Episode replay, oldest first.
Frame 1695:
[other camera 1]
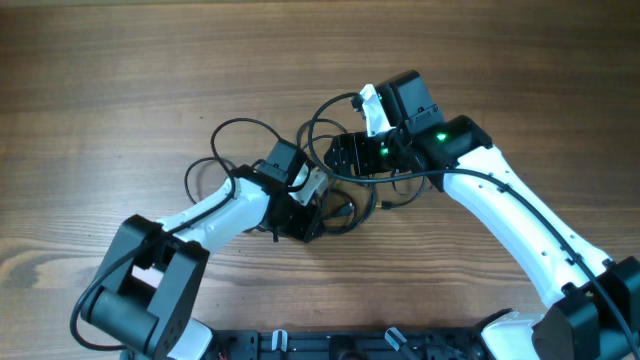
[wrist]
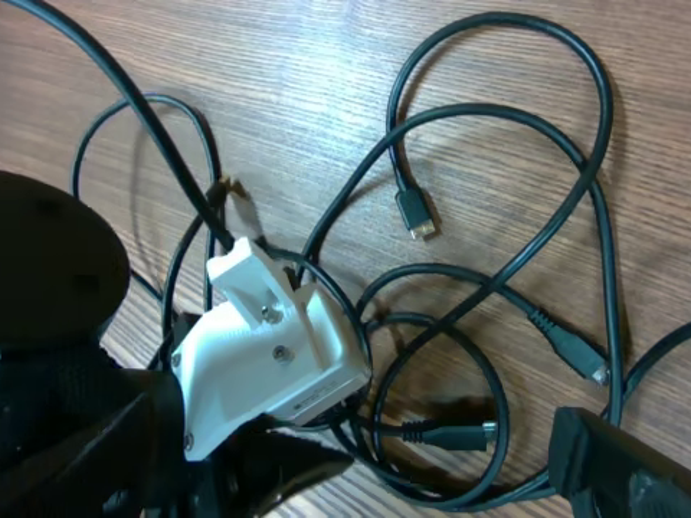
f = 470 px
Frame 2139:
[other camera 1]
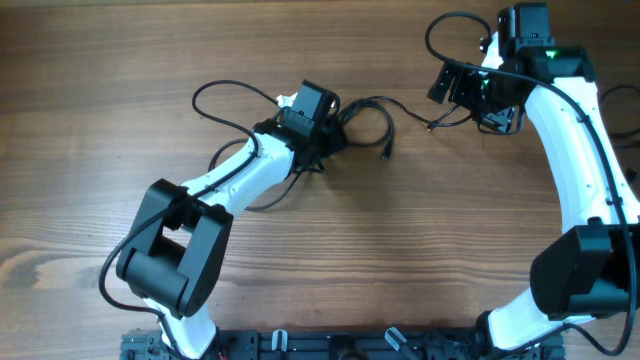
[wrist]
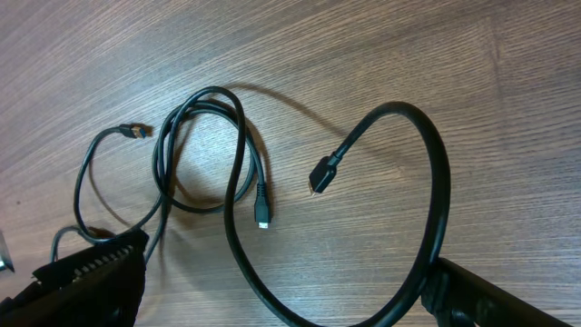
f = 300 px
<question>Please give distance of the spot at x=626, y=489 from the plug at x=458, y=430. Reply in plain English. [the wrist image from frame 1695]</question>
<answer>6.8 in or so.</answer>
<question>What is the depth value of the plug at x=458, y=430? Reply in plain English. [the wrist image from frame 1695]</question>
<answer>Its depth is about 9.2 in.</answer>
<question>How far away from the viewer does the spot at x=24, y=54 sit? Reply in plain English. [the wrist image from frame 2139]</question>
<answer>Approximately 14.2 in.</answer>
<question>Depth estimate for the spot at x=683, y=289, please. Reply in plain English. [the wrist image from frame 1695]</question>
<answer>Roughly 7.7 in.</answer>
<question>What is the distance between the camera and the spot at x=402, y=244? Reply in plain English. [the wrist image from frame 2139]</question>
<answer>Looks like 9.8 in.</answer>
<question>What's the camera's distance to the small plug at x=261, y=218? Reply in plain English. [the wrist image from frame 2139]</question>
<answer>Approximately 11.2 in.</answer>
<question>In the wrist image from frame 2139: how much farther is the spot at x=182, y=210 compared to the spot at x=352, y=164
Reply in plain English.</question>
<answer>Around 2.9 in, I think.</answer>
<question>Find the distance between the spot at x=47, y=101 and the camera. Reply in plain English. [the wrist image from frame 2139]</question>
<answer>Looks like 14.3 in.</answer>
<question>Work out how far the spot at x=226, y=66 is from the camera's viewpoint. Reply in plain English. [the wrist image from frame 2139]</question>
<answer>The depth is 10.7 in.</answer>
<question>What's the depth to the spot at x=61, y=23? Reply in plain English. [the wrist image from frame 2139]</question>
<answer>Roughly 13.0 in.</answer>
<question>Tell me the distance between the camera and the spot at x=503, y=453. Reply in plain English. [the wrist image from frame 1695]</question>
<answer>About 8.9 in.</answer>
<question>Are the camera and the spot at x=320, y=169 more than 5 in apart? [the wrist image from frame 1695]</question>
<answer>Yes.</answer>
